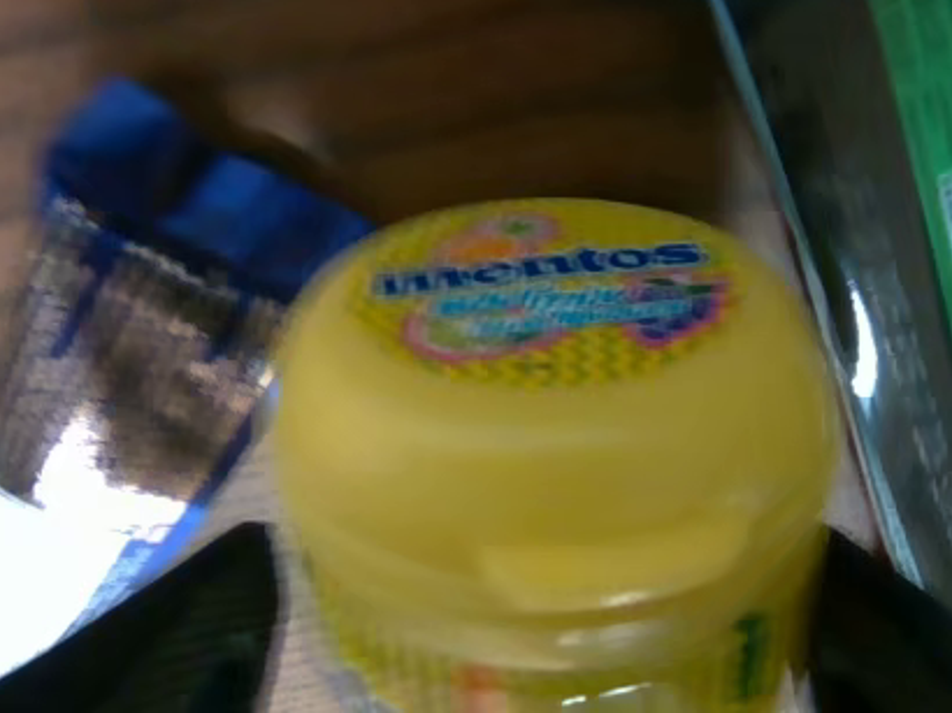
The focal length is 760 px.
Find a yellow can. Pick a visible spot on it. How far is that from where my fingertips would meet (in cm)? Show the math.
Where the fingertips would meet: at (521, 562), depth ≈ 9.5 cm
Yellow can: at (558, 412), depth ≈ 6.0 cm
Ahead = object depth - fingertip depth = 6.0 - 9.5 = -3.5 cm
Right of the fingertips ≈ 0.3 cm
Down from the fingertips ≈ -2.4 cm
Distance = √(ahead² + right² + down²) = √((-3.5)² + 0.3² + (-2.4)²) = 4.3 cm
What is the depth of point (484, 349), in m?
0.066
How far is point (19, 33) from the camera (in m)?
0.087
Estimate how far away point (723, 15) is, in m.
0.074
